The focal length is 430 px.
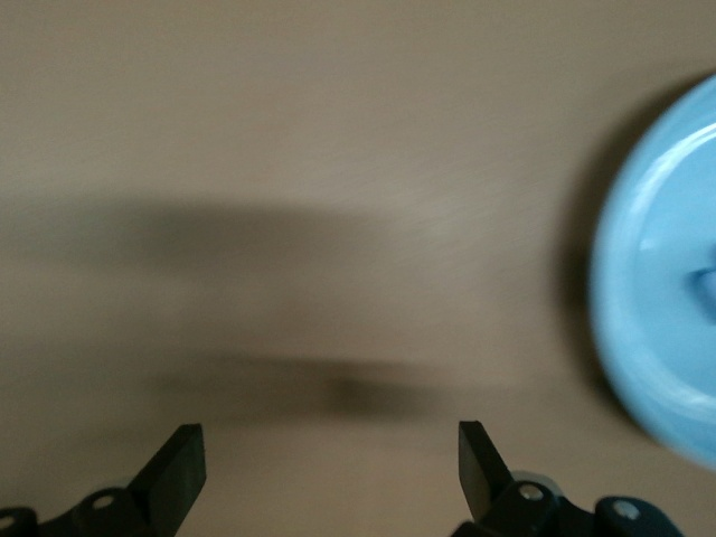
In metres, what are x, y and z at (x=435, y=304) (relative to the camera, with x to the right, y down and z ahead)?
(0.037, 0.017, 0.212)

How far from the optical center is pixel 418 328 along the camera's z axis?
0.698 feet

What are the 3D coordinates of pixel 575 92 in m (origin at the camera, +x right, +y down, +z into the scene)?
(0.103, -0.085, 0.205)

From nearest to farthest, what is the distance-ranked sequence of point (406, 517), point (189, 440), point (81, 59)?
point (189, 440) < point (81, 59) < point (406, 517)

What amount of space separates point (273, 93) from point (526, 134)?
4.75 inches

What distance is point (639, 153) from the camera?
18.7 centimetres

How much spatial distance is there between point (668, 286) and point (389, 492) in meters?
0.174

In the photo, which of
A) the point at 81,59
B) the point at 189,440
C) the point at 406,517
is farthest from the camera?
the point at 406,517

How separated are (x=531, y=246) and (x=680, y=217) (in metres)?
0.074

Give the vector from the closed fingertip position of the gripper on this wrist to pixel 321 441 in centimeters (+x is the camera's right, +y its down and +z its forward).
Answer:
(-0.9, 2.6, 5.2)

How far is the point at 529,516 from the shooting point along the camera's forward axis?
0.095 meters

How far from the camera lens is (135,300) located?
0.204 m

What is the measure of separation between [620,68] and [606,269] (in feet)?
0.317

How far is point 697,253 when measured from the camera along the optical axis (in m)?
0.212

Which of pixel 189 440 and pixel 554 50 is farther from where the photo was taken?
pixel 554 50

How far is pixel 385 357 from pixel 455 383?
38 millimetres

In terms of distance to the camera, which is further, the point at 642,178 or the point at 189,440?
the point at 642,178

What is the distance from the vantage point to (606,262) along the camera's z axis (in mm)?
199

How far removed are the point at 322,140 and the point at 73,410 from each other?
0.579 ft

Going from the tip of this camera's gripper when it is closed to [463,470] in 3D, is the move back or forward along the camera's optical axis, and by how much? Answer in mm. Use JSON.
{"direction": "back", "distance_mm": 24}

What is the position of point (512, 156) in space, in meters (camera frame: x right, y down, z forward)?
(0.073, -0.055, 0.206)

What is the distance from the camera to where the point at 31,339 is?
203 millimetres

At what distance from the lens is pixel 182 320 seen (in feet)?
0.675

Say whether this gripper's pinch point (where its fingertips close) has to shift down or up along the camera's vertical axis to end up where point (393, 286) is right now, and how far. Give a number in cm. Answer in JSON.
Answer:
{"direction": "up", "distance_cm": 5.2}

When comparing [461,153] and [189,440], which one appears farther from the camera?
[461,153]

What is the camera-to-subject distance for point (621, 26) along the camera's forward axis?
203mm

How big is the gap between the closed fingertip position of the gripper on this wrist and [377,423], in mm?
59
